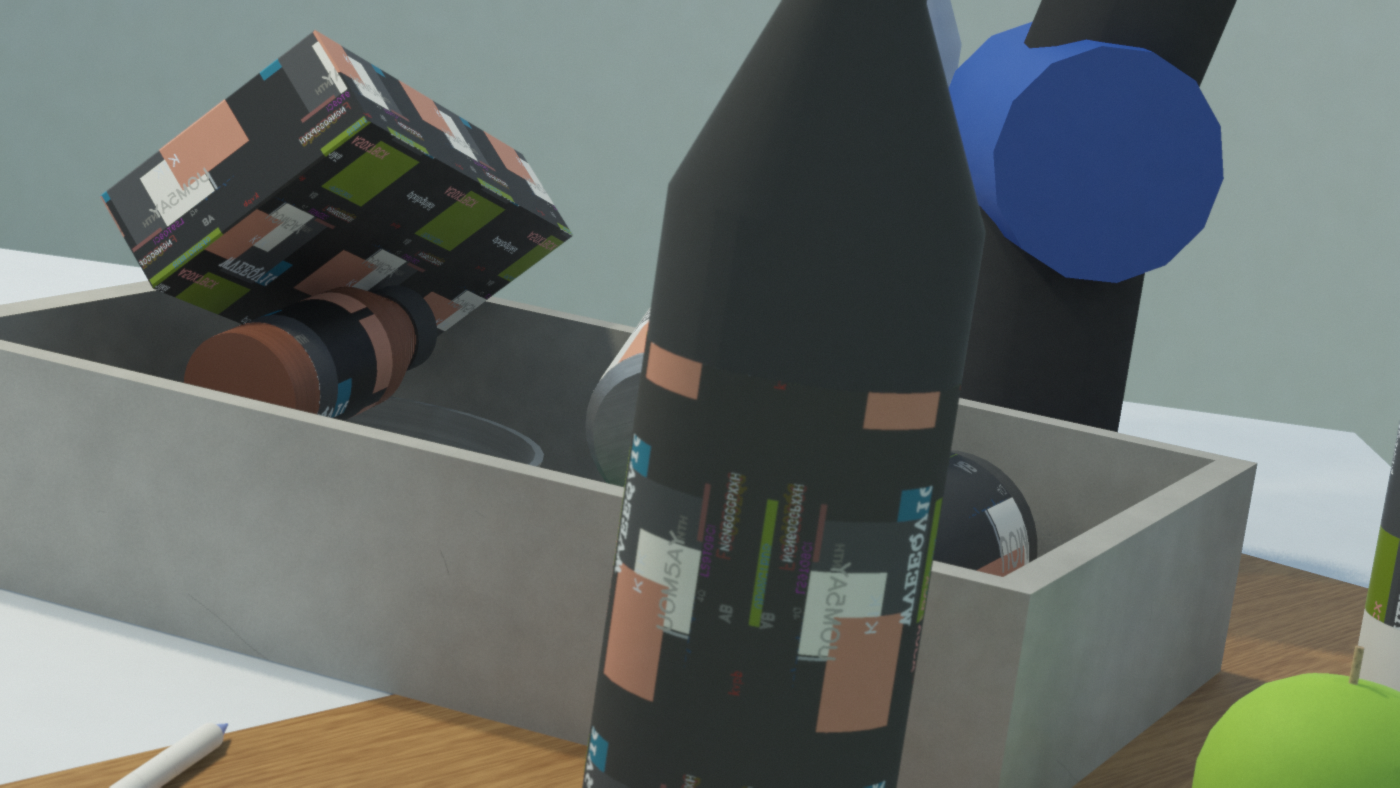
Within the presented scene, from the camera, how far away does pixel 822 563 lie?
2.541 feet

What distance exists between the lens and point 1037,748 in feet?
3.158

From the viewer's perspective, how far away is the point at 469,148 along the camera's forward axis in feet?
3.826

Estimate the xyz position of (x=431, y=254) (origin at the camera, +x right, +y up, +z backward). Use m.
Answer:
(-0.094, 0.049, -1.174)

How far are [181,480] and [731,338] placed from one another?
30.6 centimetres

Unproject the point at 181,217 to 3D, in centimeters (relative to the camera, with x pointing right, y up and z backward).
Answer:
(-16.7, 5.7, -108.3)

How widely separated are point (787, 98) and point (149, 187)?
37.7 cm

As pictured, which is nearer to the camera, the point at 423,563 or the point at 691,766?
the point at 691,766

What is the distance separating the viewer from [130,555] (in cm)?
103.4

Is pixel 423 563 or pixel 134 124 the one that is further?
pixel 134 124

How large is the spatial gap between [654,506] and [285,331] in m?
0.330

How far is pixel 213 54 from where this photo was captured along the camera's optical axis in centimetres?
483.7

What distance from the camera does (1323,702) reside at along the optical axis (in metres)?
0.890

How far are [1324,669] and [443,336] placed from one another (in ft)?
1.137

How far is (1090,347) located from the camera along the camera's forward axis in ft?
4.156

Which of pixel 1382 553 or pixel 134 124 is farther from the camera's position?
pixel 134 124

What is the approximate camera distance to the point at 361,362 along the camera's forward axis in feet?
3.646
